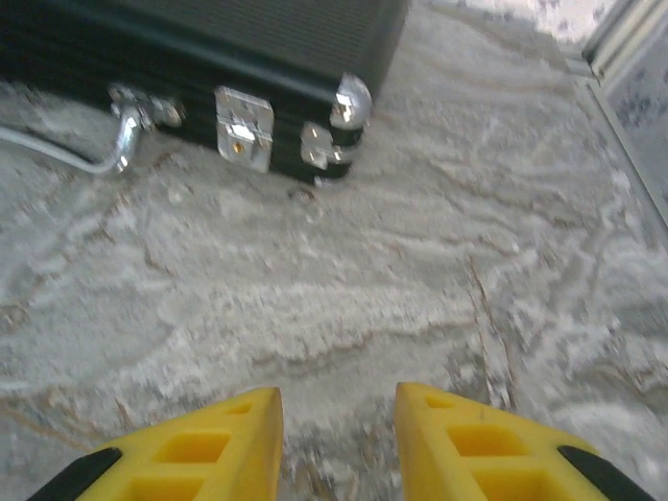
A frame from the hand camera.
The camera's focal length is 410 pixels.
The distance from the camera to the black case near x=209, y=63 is 17.1 cm.
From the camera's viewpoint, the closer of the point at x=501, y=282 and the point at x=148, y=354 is the point at x=148, y=354.
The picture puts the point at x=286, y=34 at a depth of 18.5 cm.
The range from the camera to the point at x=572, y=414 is 18.0 cm.
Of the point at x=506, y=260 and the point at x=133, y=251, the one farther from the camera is the point at x=506, y=260.
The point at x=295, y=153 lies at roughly 19.4 cm from the camera.
